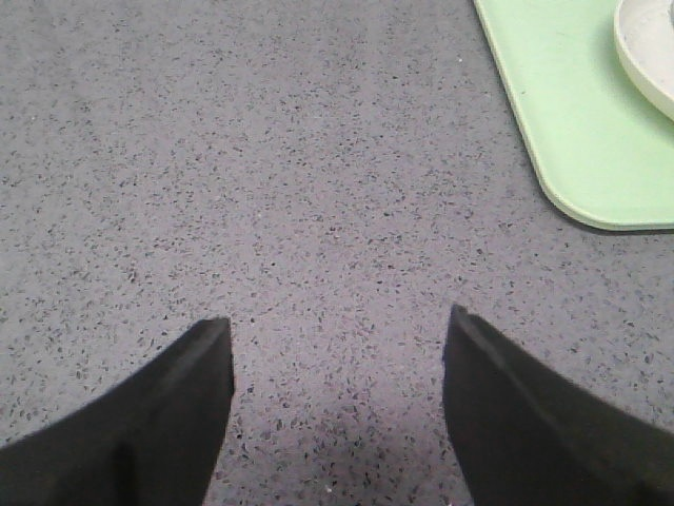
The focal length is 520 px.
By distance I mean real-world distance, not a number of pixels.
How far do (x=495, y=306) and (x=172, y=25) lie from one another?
30.4 centimetres

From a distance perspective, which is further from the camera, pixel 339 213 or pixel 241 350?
pixel 339 213

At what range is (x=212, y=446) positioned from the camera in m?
0.100

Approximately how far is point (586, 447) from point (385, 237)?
21.1cm

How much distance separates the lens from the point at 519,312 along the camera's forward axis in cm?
25.3

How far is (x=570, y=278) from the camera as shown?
10.46 inches

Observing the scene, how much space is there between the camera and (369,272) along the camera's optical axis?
26.4 centimetres

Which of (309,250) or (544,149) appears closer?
(309,250)

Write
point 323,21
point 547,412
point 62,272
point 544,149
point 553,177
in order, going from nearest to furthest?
point 547,412, point 62,272, point 553,177, point 544,149, point 323,21

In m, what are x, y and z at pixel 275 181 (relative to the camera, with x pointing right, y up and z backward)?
(-0.036, 0.028, -0.298)

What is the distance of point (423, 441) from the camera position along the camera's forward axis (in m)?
0.217

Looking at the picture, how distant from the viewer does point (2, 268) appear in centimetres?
26.2

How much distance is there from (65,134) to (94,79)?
5.2 cm

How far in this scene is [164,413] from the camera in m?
0.080

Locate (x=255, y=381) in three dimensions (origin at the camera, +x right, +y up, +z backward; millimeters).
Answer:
(-37, -67, -230)

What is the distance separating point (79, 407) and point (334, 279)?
126mm

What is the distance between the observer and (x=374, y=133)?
0.324 meters

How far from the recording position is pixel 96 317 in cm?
24.7

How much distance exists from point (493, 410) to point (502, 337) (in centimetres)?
1.6

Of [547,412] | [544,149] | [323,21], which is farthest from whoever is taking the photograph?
[323,21]

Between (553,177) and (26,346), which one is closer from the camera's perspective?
(26,346)

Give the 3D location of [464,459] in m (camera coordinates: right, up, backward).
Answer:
(0.025, -0.045, -0.103)
